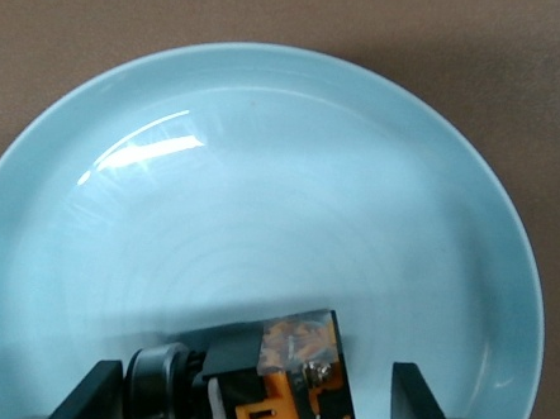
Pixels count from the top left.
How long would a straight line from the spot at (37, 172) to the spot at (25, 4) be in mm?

Roughly 54 mm.

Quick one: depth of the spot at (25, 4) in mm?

Roughly 155 mm.

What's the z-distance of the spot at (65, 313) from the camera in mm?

Roughly 167 mm.

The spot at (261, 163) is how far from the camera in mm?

Roughly 154 mm.

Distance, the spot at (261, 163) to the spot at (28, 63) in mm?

Roughly 82 mm.

